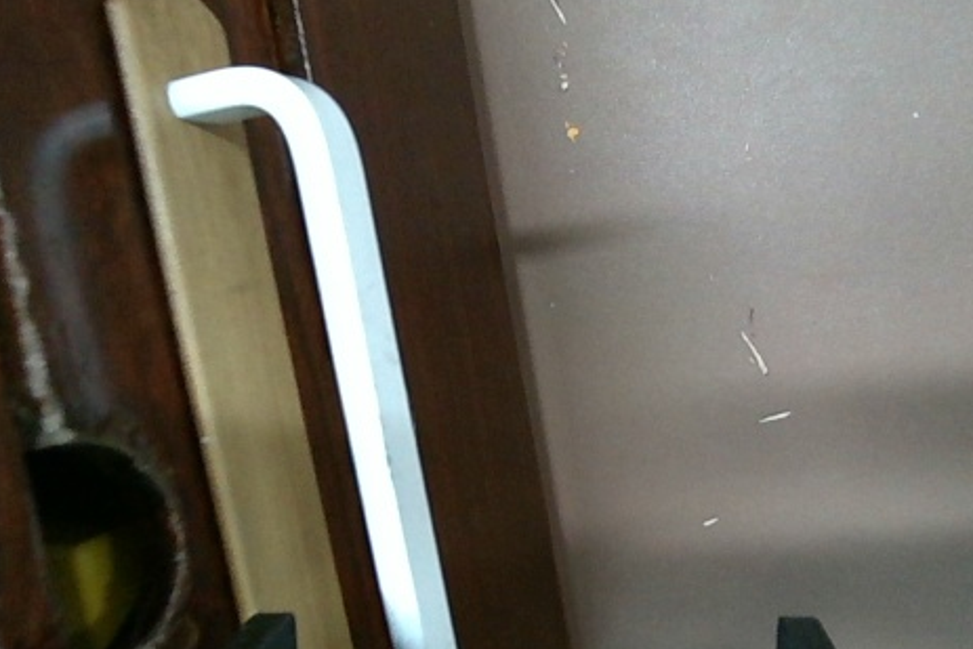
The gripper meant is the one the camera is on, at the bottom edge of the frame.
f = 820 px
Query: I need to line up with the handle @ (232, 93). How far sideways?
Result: left by 6 centimetres
